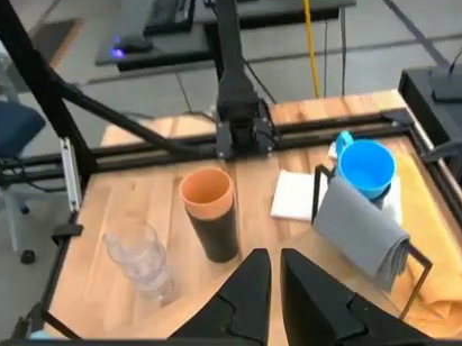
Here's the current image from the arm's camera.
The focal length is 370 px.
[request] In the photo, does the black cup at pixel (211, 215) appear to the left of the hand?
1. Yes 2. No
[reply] 1
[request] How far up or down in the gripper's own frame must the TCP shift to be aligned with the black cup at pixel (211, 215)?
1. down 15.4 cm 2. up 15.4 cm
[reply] 1
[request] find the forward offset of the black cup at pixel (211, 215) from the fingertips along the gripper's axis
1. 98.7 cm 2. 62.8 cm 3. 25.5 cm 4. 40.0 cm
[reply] 4
